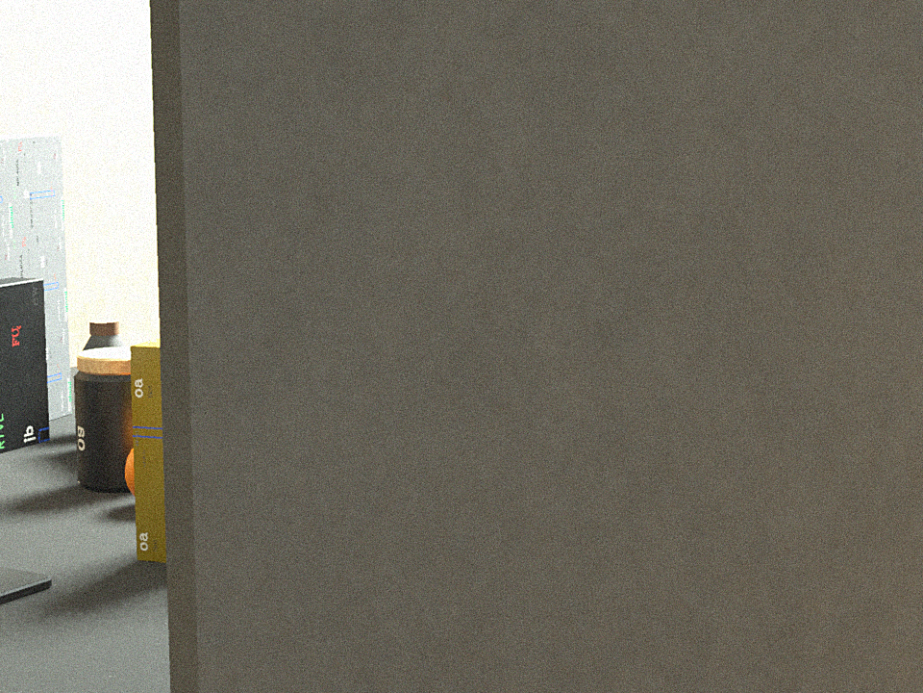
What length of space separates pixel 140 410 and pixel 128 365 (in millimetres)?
252

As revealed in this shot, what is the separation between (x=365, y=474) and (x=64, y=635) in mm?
359

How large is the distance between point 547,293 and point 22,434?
94.2cm

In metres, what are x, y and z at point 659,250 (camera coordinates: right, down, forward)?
(0.124, -0.060, 1.281)

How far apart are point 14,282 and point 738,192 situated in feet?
2.886

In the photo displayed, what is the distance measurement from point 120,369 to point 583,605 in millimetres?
651

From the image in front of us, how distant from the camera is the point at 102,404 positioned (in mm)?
1766

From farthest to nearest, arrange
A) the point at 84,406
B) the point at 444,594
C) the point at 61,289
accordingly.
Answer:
the point at 61,289
the point at 84,406
the point at 444,594

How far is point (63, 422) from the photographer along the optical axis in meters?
2.137

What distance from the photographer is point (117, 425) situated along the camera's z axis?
1.767 meters

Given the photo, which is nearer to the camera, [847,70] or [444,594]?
[444,594]

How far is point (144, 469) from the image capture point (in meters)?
1.527

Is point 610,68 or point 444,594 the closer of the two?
point 444,594

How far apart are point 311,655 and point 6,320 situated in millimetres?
994

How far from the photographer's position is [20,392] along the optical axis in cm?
198.7

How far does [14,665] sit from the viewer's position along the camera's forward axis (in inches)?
50.20

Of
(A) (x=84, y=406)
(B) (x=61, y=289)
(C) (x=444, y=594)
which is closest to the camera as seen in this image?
(C) (x=444, y=594)

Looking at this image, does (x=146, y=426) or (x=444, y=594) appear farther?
(x=146, y=426)

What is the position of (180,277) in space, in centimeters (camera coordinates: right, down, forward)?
(-13.3, -3.3, 96.6)

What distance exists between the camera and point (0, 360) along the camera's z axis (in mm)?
1958

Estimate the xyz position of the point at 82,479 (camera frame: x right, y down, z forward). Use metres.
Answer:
(-0.333, 0.117, 1.790)

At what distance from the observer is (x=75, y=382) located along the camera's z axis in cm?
178.5

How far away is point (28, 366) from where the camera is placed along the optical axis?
1996 millimetres
